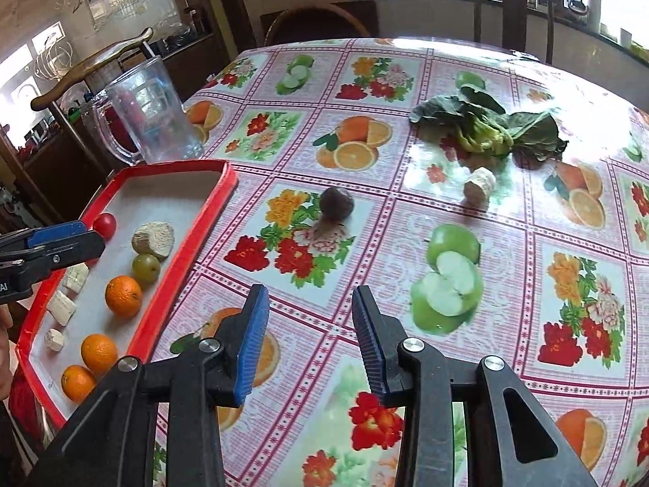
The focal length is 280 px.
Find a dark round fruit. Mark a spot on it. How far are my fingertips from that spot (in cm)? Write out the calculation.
Where the fingertips would meet: at (309, 297), depth ≈ 12.9 cm
Dark round fruit: at (337, 203), depth ≈ 21.5 cm
Ahead = object depth − fingertip depth = 21.5 − 12.9 = 8.6 cm
Right of the fingertips ≈ 2.2 cm
Down from the fingertips ≈ -4.9 cm
Distance = √(ahead² + right² + down²) = √(8.6² + 2.2² + (-4.9)²) = 10.1 cm
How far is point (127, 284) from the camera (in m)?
0.19
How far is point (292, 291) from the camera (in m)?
0.19
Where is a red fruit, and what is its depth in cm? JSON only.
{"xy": [105, 224], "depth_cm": 26.9}
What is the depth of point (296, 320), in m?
0.18
